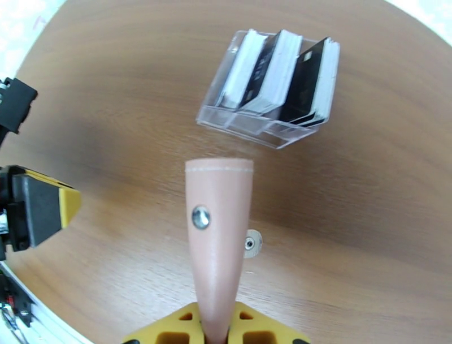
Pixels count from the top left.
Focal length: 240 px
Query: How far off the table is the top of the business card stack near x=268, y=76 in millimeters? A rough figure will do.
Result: 78 millimeters
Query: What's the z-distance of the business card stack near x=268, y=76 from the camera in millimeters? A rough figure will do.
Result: 177 millimeters
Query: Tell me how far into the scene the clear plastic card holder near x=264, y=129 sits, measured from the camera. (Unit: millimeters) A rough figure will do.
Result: 202 millimeters
